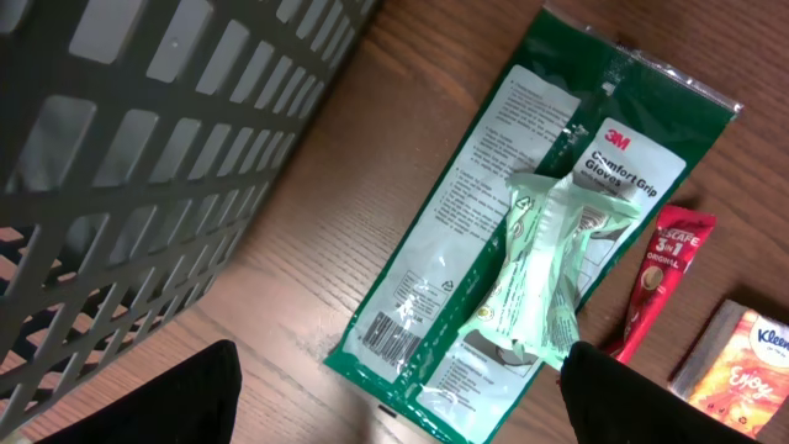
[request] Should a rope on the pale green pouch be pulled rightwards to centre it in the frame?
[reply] no
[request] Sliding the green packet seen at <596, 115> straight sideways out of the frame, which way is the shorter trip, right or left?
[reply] right
